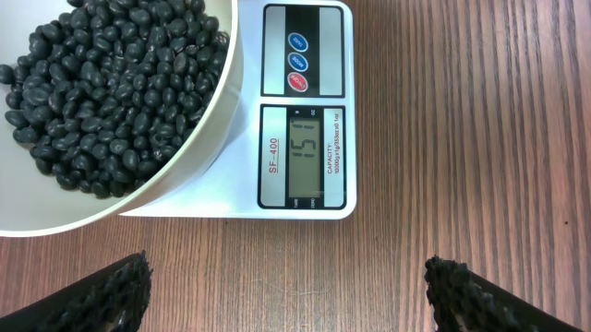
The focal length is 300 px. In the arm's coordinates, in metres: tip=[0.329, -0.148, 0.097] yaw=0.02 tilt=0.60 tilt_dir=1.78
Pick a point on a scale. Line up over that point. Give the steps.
Scale: pixel (280, 175)
Spot straight below the gripper: (316, 238)
Gap right in the image ≈ -0.021 m
Gap up in the image ≈ 0.040 m
Image right, in the arm's axes = (cos(yaw), sin(yaw)) = (cos(0.02), sin(0.02)) = (1.000, 0.020)
Image up, in the arm's axes = (-sin(yaw), cos(yaw)) = (-0.020, 1.000)
Move = gap right * image right + gap up * image up = -0.021 * (1.000, 0.020) + 0.040 * (-0.020, 1.000) = (-0.022, 0.040) m
Goal = tip + move = (0.329, -0.148) + (-0.022, 0.040) = (0.307, -0.108) m
Distance to move = sqrt((-0.022)^2 + 0.040^2) = 0.046 m
Lined up to begin with (within 0.02 m)? 0.046 >= 0.02, so no
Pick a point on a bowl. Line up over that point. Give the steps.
Bowl: pixel (43, 210)
Spot straight below the gripper: (316, 238)
Gap right in the image ≈ -0.127 m
Gap up in the image ≈ 0.018 m
Image right, in the arm's axes = (cos(yaw), sin(yaw)) = (cos(0.02), sin(0.02)) = (1.000, 0.020)
Image up, in the arm's axes = (-sin(yaw), cos(yaw)) = (-0.020, 1.000)
Move = gap right * image right + gap up * image up = -0.127 * (1.000, 0.020) + 0.018 * (-0.020, 1.000) = (-0.127, 0.015) m
Goal = tip + move = (0.329, -0.148) + (-0.127, 0.015) = (0.202, -0.133) m
Distance to move = sqrt((-0.127)^2 + 0.015^2) = 0.128 m
Lined up to begin with (within 0.02 m)? 0.128 >= 0.02, so no
